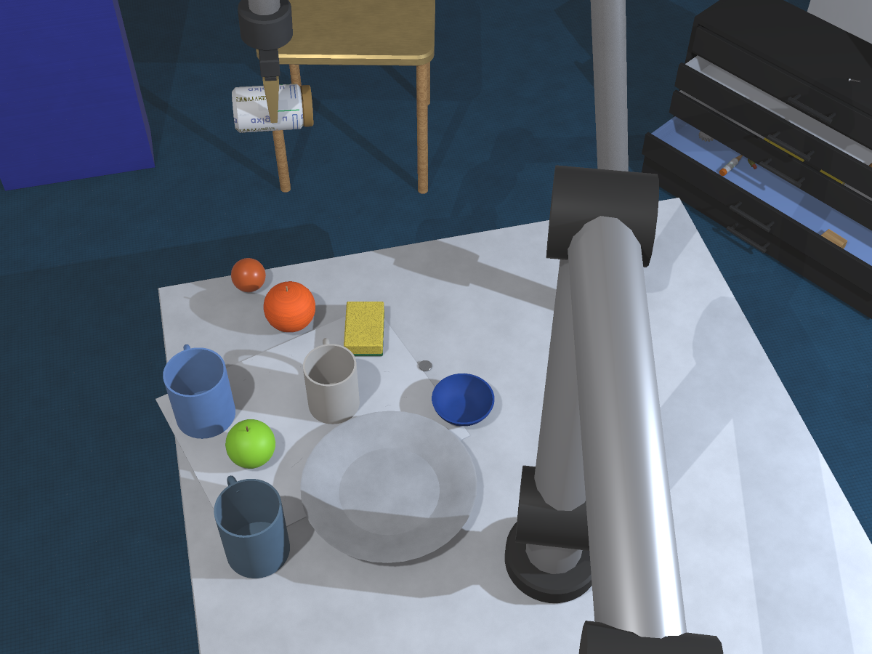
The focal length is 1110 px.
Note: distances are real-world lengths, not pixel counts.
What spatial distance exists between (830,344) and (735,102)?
25.56 inches

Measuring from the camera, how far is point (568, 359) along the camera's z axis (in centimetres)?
124.3

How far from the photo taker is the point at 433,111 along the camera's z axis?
10.757 feet

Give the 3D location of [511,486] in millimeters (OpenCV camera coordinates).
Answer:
(110, 231, 1605)

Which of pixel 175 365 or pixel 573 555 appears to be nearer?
pixel 573 555

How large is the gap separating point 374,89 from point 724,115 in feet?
3.415

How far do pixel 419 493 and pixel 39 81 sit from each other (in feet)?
5.898

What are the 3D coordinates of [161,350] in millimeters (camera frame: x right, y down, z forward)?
(-668, 58, 2696)

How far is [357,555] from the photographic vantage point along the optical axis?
4.935 feet

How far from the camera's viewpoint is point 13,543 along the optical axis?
235.9 centimetres

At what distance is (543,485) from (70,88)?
2.007 m

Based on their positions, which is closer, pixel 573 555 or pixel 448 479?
pixel 573 555

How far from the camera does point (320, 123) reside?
127.69 inches

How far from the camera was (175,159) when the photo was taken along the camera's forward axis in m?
3.140

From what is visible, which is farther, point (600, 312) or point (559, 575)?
point (559, 575)

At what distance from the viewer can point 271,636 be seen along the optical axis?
1.457 m

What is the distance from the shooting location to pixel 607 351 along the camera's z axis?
1037 millimetres
